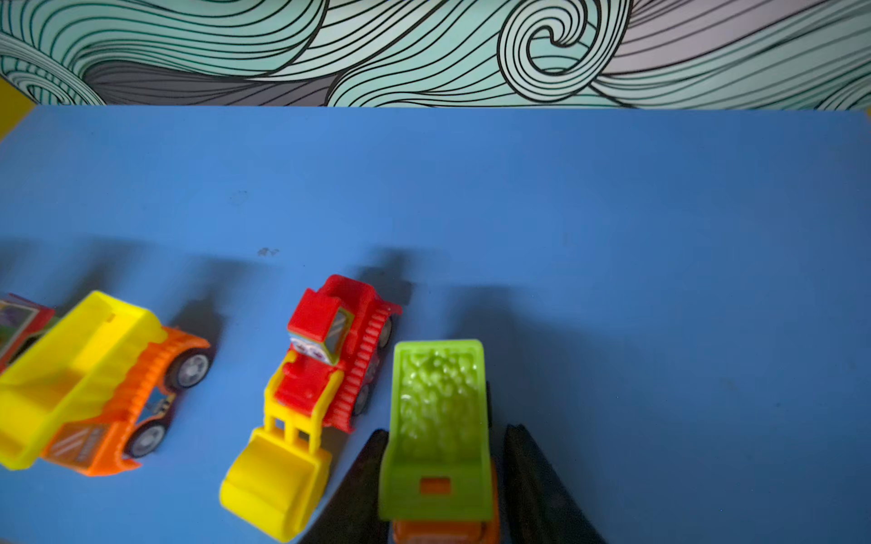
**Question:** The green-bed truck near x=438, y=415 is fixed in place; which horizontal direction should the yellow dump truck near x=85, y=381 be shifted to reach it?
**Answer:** right

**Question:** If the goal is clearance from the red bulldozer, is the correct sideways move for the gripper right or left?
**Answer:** right

